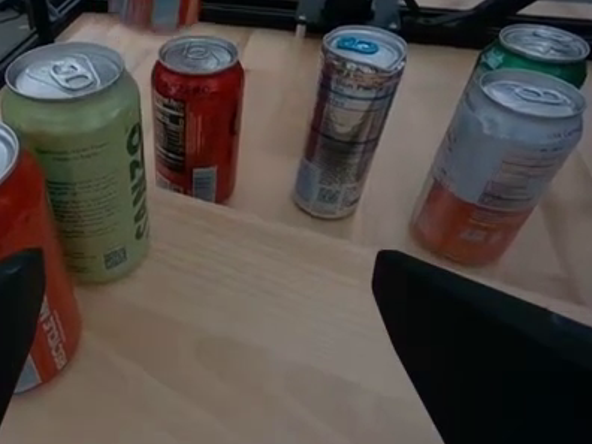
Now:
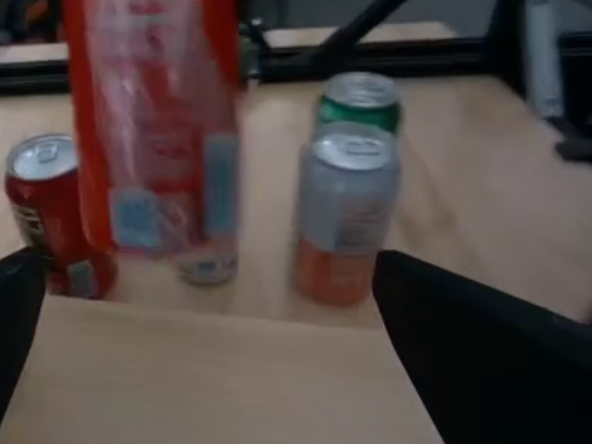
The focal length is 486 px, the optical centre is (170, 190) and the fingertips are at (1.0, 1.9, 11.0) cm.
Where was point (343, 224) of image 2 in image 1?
[499, 175]
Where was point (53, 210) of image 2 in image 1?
[198, 107]
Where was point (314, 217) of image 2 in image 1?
[463, 164]
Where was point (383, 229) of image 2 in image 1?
[542, 188]
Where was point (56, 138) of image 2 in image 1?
[207, 41]
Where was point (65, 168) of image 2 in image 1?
[221, 66]
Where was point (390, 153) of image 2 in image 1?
[577, 106]
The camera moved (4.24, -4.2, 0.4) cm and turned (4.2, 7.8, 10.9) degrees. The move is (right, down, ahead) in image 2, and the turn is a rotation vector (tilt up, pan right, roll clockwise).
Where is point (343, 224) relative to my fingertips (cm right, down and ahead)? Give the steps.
Match in image 1: (499, 175)
Lens distortion: small
With the camera's turn undone = (499, 175) rotated by (-4.2, -7.8, -10.9) degrees = (405, 159)
Shift in y = 159 - 224 = -65 px
Pixels from centre = 159 - 190 = -31 px
Depth = (focal length * move down - pixels from centre * move ahead) / shift = (486 * (-4.2) - (-31) * 0.4) / (-65) = (-2041.2 - (-12.4)) / (-65) = -2028.8 / (-65) = 31.2 cm
Right of the camera = (x - centre x) * depth / focal length = (343 - 170) * 31.2 / 486 = 11.1 cm
Down from the camera = (y - centre y) * depth / focal length = (224 - 190) * 31.2 / 486 = 2.2 cm
Offset = (right, down, depth) - fingertips = (11.1, 2.2, 31.2) - (1.0, 1.9, 11.0) = (10.1, 0.3, 20.2) cm
If I closed now, would that point be between the fingertips? no
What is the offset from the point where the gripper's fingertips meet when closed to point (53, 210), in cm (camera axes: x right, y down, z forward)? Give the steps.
Match in image 1: (198, 107)
Lens distortion: small
With the camera's turn undone = (198, 107) rotated by (-4.2, -7.8, -10.9) degrees = (119, 145)
Shift in x = 119 - 53 = 66 px
Pixels from centre = 119 - 170 = -51 px
Depth = (focal length * move right - pixels from centre * move ahead) / shift = (486 * 4.24 - (-51) * 0.4) / 66 = (2060.64 - (-20.4)) / 66 = 2081.04 / 66 = 31.5 cm
Right of the camera = (x - centre x) * depth / focal length = (53 - 170) * 31.5 / 486 = -7.6 cm
Down from the camera = (y - centre y) * depth / focal length = (210 - 190) * 31.5 / 486 = 1.3 cm
Offset = (right, down, depth) - fingertips = (-7.6, 1.3, 31.5) - (1.0, 1.9, 11.0) = (-8.6, -0.6, 20.5) cm
If I closed now, would that point be between the fingertips? no
